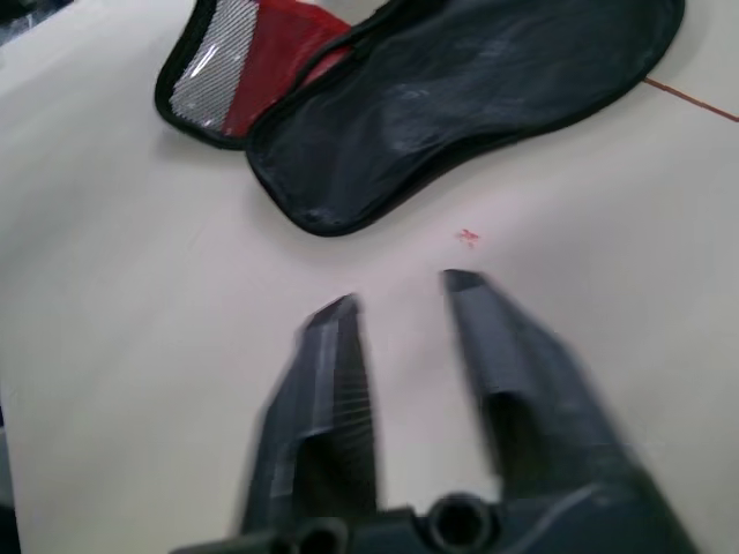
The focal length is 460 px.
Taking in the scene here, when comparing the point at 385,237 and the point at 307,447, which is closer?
the point at 307,447

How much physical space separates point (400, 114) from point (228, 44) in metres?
0.15

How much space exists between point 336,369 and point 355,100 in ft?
0.78

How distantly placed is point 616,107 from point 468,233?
0.368 ft

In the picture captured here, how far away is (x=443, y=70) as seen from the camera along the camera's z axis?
10.92 inches

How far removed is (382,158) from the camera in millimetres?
244

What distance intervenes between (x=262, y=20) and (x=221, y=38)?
33mm

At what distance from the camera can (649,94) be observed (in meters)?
0.24

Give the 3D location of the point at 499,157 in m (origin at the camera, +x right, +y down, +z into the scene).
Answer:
(0.070, -0.062, 0.235)

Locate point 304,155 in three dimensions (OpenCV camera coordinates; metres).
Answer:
(-0.035, -0.071, 0.265)

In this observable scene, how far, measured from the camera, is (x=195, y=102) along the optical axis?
306 mm

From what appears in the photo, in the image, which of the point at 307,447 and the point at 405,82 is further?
the point at 405,82

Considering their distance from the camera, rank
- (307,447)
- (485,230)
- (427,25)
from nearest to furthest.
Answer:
(307,447) → (485,230) → (427,25)

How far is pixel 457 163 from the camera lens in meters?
0.24

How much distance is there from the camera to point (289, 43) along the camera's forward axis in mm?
316

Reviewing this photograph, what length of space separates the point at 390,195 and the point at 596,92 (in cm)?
12.5

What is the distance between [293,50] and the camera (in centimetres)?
31.4

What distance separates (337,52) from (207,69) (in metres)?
0.09

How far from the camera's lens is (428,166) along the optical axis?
23.7 cm

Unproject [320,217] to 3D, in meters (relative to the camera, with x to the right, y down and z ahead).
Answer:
(-0.023, -0.031, 0.237)

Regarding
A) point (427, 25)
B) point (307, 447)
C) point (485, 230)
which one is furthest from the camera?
point (427, 25)

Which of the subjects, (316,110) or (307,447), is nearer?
(307,447)

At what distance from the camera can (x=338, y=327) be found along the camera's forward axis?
0.265 ft
